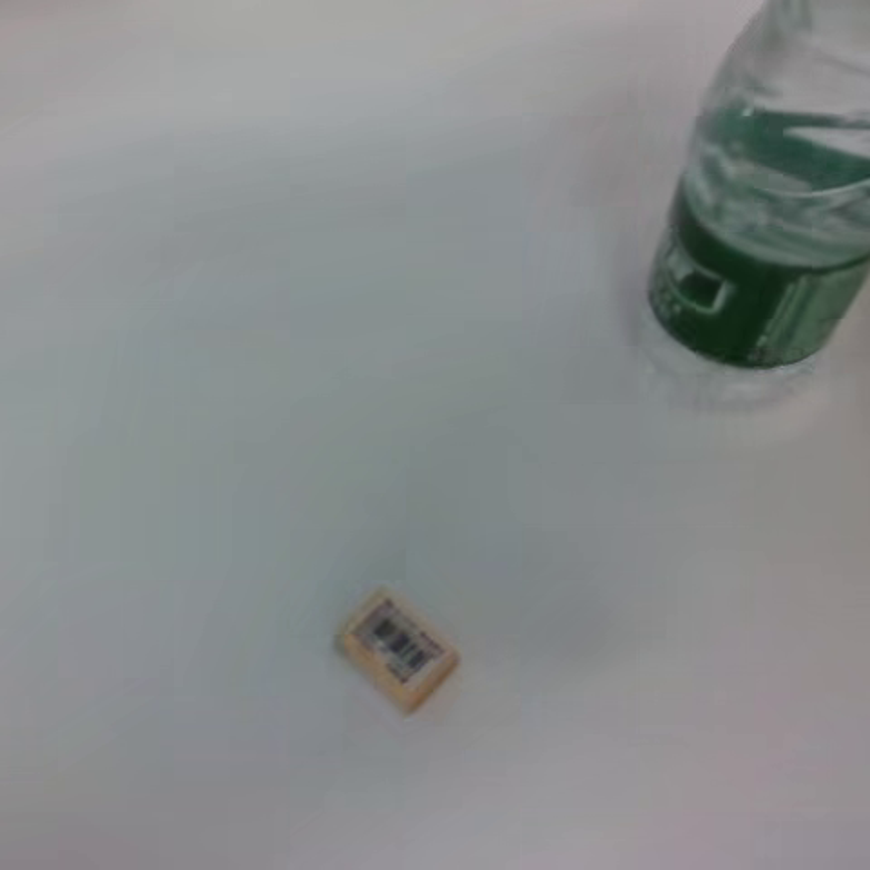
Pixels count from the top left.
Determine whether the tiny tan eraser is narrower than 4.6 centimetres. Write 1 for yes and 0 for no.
1

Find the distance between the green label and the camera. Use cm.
I'd estimate 31.9 centimetres.

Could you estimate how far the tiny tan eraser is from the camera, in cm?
32.1 centimetres from the camera.

